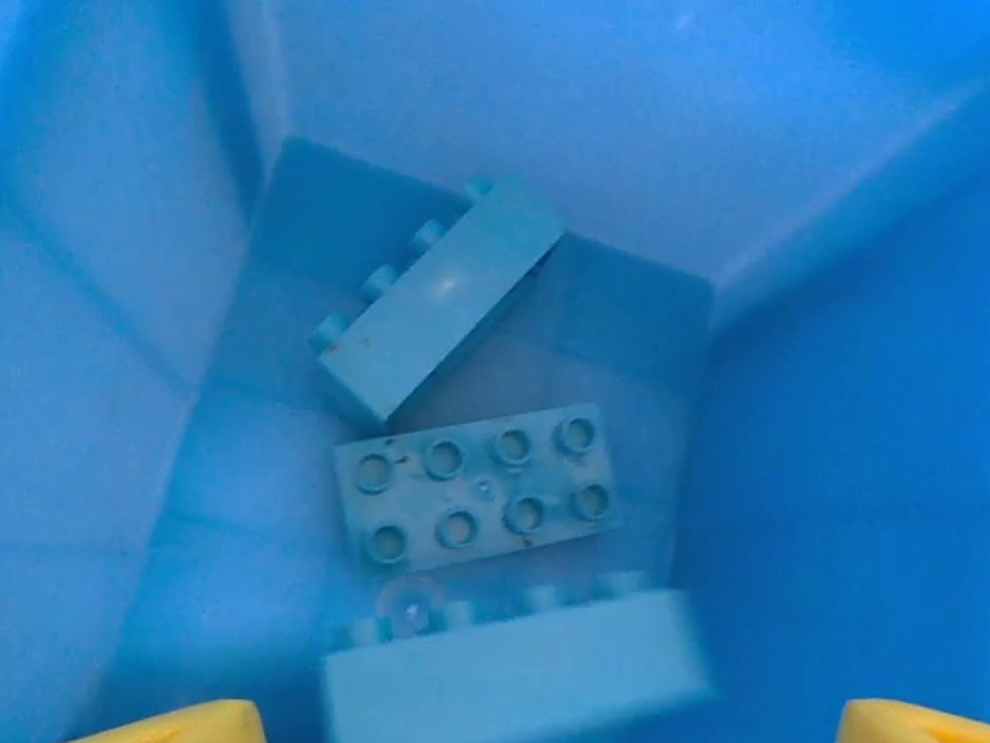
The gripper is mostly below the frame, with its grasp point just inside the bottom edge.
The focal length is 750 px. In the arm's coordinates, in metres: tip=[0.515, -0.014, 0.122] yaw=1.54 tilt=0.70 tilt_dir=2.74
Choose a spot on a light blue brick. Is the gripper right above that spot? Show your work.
Light blue brick: pixel (472, 688)
Going straight down, the gripper lands at: (468, 694)
Offset right in the picture ≈ 0.001 m
Offset up in the picture ≈ 0.001 m
Picture right, in the arm's axes = (cos(yaw), sin(yaw)) = (cos(1.54), sin(1.54)) = (0.031, 1.000)
Picture up, in the arm's axes = (-sin(yaw), cos(yaw)) = (-1.000, 0.031)
Move = offset right × picture right + offset up × picture up = 0.001 × (0.031, 1.000) + 0.001 × (-1.000, 0.031) = (-0.001, 0.001) m
Goal = tip + move = (0.515, -0.014) + (-0.001, 0.001) = (0.514, -0.013) m
Distance to move = √((-0.001)² + 0.001²) = 0.001 m
Lined up (within 0.02 m)? 0.001 < 0.02, so yes
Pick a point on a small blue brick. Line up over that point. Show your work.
Small blue brick: pixel (430, 308)
Going straight down, the gripper lands at: (468, 694)
Offset right in the picture ≈ -0.007 m
Offset up in the picture ≈ 0.080 m
Picture right, in the arm's axes = (cos(yaw), sin(yaw)) = (cos(1.54), sin(1.54)) = (0.031, 1.000)
Picture up, in the arm's axes = (-sin(yaw), cos(yaw)) = (-1.000, 0.031)
Move = offset right × picture right + offset up × picture up = -0.007 × (0.031, 1.000) + 0.080 × (-1.000, 0.031) = (-0.080, -0.005) m
Goal = tip + move = (0.515, -0.014) + (-0.080, -0.005) = (0.435, -0.019) m
Distance to move = √((-0.080)² + (-0.005)²) = 0.080 m
Lined up before the move (within 0.02 m)? 0.080 ≥ 0.02, so no
